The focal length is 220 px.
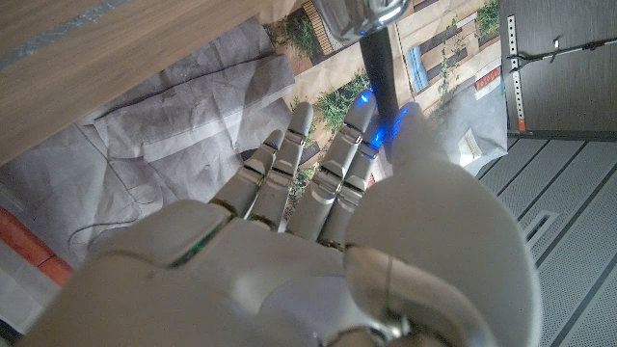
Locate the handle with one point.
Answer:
(381, 73)

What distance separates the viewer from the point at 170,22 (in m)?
0.312

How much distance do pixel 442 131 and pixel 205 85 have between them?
29.25 inches

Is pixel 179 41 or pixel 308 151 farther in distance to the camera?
pixel 308 151

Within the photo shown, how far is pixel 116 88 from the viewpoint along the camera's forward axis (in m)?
0.392

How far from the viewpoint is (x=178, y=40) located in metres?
0.376

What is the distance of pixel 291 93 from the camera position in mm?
536

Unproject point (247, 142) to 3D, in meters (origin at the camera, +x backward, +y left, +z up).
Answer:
(-0.556, 0.168, 0.093)

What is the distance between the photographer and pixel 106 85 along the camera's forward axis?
1.181 feet

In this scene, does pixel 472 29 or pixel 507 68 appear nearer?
pixel 472 29

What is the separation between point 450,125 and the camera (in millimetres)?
768

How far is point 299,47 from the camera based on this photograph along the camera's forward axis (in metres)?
0.524

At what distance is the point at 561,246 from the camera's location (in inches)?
45.09

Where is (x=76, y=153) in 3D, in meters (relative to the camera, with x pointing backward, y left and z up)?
(-0.425, 0.464, 0.050)

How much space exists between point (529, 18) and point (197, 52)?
6.865ft

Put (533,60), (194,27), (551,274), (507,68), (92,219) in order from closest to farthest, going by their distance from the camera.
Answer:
(194,27), (92,219), (551,274), (533,60), (507,68)

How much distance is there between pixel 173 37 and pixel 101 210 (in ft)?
1.206

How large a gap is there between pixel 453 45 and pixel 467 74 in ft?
0.385
